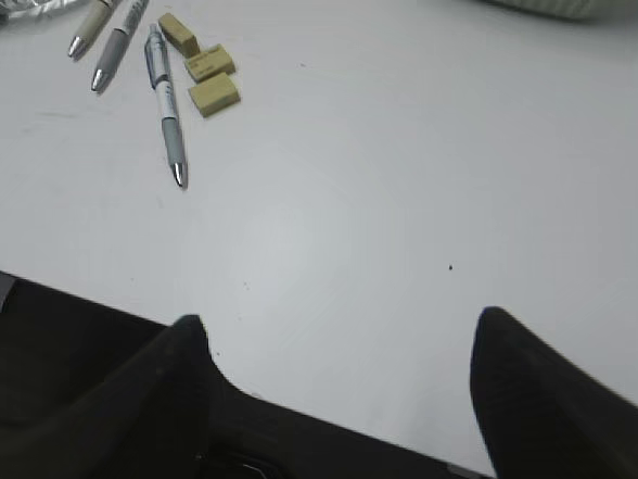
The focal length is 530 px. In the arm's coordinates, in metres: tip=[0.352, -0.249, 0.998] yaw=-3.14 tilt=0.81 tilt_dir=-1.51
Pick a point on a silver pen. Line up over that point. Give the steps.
Silver pen: pixel (155, 48)
Going straight down, the gripper lands at: (360, 418)
Gap right in the image ≈ -0.149 m
Gap up in the image ≈ 0.266 m
Image right, in the arm's axes = (cos(yaw), sin(yaw)) = (cos(-3.14), sin(-3.14)) = (-1.000, -0.002)
Image up, in the arm's axes = (-sin(yaw), cos(yaw)) = (0.002, -1.000)
Move = gap right × image right + gap up × image up = -0.149 × (-1.000, -0.002) + 0.266 × (0.002, -1.000) = (0.150, -0.266) m
New position = tip + move = (0.352, -0.249) + (0.150, -0.266) = (0.502, -0.515) m
Length of the move = √(0.150² + (-0.266)²) = 0.305 m
Lined up already (within 0.02 m)? 0.305 ≥ 0.02, so no
